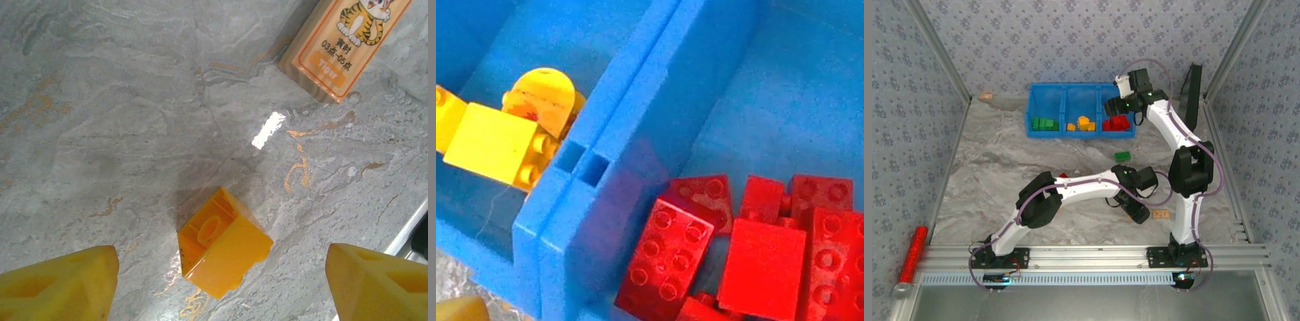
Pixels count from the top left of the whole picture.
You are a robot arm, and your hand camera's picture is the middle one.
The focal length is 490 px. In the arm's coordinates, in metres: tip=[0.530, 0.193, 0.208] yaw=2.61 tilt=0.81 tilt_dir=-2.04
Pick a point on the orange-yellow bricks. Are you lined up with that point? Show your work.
Orange-yellow bricks: at (502, 131)
Going straight down, the gripper lands at: (710, 319)
Offset right in the picture ~ -0.097 m
Offset up in the picture ~ 0.087 m
Picture right, in the arm's axes = (cos(yaw), sin(yaw)) = (cos(2.61), sin(2.61)) = (-0.862, 0.507)
Picture up, in the arm's axes = (-sin(yaw), cos(yaw)) = (-0.507, -0.862)
Move = offset right * picture right + offset up * picture up = -0.097 * (-0.862, 0.507) + 0.087 * (-0.507, -0.862) = (0.040, -0.124) m
Target = tip + move = (0.530, 0.193) + (0.040, -0.124) = (0.570, 0.069) m
Length of the move = sqrt(0.040**2 + (-0.124)**2) = 0.130 m
Lined up (within 0.02 m)? 0.130 >= 0.02, so no
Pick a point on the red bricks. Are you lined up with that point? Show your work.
Red bricks: at (766, 263)
Going straight down, the gripper lands at: (710, 319)
Offset right in the picture ~ 0.025 m
Offset up in the picture ~ 0.022 m
Picture right, in the arm's axes = (cos(yaw), sin(yaw)) = (cos(2.61), sin(2.61)) = (-0.862, 0.507)
Picture up, in the arm's axes = (-sin(yaw), cos(yaw)) = (-0.507, -0.862)
Move = offset right * picture right + offset up * picture up = 0.025 * (-0.862, 0.507) + 0.022 * (-0.507, -0.862) = (-0.033, -0.006) m
Target = tip + move = (0.530, 0.193) + (-0.033, -0.006) = (0.497, 0.187) m
Length of the move = sqrt((-0.033)**2 + (-0.006)**2) = 0.034 m
Lined up (within 0.02 m)? 0.034 >= 0.02, so no
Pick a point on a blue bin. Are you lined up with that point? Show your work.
Blue bin: at (657, 68)
Going straight down, the gripper lands at: (710, 319)
Offset right in the picture ~ -0.015 m
Offset up in the picture ~ 0.091 m
Picture right, in the arm's axes = (cos(yaw), sin(yaw)) = (cos(2.61), sin(2.61)) = (-0.862, 0.507)
Picture up, in the arm's axes = (-sin(yaw), cos(yaw)) = (-0.507, -0.862)
Move = offset right * picture right + offset up * picture up = -0.015 * (-0.862, 0.507) + 0.091 * (-0.507, -0.862) = (-0.033, -0.086) m
Target = tip + move = (0.530, 0.193) + (-0.033, -0.086) = (0.497, 0.107) m
Length of the move = sqrt((-0.033)**2 + (-0.086)**2) = 0.092 m
Lined up (within 0.02 m)? 0.092 >= 0.02, so no
